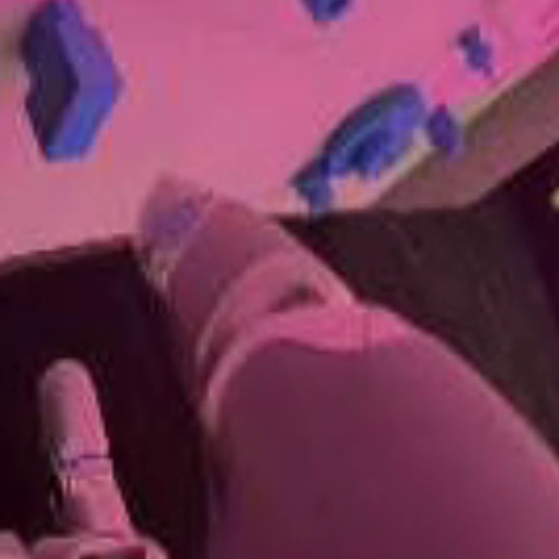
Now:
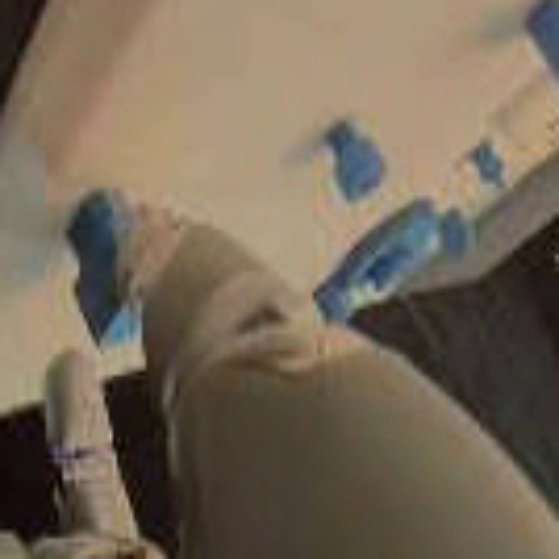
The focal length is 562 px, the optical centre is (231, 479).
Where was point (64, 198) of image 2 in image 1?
[13, 3]
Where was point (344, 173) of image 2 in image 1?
out of view
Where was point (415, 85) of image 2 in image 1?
out of view
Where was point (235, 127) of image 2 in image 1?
out of view
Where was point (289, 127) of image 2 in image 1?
out of view
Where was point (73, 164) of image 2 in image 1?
out of view
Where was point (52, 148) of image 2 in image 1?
out of view
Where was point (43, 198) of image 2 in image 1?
out of view
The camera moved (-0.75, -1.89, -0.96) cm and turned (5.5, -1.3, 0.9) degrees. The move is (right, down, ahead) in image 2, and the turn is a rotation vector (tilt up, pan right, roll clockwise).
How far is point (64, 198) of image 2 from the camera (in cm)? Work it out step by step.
In image 1: (13, 3)
Lens distortion: too large to triangulate
Estimated depth ≈ 11.8 cm
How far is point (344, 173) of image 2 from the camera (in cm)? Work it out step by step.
In image 1: out of view, so can't triangulate
Estimated depth ≈ 12.9 cm
